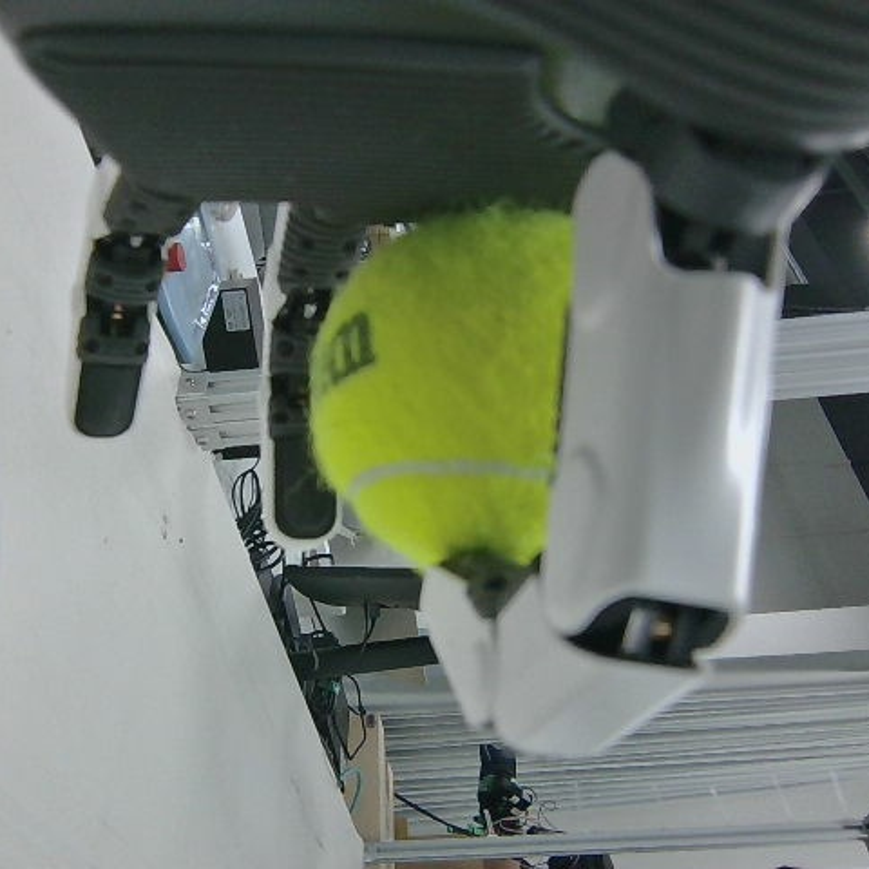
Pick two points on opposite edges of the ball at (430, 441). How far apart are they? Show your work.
Real size ≈ 5.0 cm
Opposite edges: (419, 572), (450, 215)
Size in the image = √((450 − 419)² + (572 − 215)²) = 358 px
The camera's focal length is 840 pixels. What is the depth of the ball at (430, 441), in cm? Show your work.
Distance from the camera = focal length × real size ÷ size in the image = 840 × 5.0 ÷ 358 = 11.7 cm
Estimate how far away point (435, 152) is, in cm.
9.9
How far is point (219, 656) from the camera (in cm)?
73.4
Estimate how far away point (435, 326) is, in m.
0.110
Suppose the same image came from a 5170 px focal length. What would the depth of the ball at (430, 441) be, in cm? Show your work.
Distance from the camera = focal length × real size ÷ size in the image = 5170 × 5.0 ÷ 358 = 72.2 cm
